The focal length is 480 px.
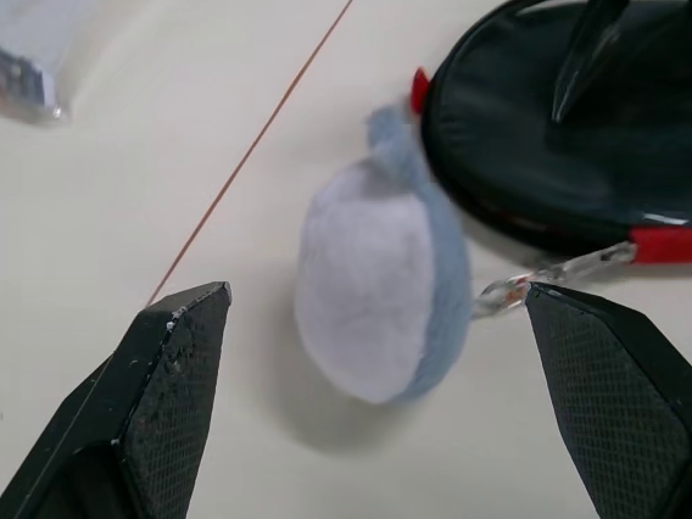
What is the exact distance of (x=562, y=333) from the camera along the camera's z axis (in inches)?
3.47

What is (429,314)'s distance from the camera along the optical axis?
0.144m

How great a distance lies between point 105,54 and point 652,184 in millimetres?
397

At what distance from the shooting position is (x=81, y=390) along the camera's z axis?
62 millimetres

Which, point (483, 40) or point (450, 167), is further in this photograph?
point (483, 40)

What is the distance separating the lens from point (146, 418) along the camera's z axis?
61 mm

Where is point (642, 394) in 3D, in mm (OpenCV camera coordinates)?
(40, 18, 66)

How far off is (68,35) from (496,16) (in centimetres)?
33.4

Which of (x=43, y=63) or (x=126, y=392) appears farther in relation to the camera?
(x=43, y=63)

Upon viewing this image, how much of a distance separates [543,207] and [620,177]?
37mm

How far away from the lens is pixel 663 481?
6.2cm

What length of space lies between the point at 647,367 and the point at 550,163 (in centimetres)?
17.4

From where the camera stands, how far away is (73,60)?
37.7 centimetres

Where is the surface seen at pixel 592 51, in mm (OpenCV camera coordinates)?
(115, -97, 227)

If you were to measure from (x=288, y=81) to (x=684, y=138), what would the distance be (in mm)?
222

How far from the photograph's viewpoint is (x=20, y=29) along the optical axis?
38.2 cm

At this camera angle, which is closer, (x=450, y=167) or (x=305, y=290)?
(x=305, y=290)

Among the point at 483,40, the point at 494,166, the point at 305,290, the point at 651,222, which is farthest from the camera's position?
the point at 483,40

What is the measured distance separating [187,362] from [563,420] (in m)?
0.067

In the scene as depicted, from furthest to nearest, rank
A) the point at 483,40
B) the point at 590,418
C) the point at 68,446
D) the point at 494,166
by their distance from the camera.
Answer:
the point at 483,40, the point at 494,166, the point at 590,418, the point at 68,446

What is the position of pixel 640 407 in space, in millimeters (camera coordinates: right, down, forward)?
(40, 20, 66)

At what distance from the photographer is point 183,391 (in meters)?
0.072

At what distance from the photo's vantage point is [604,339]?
7.4cm
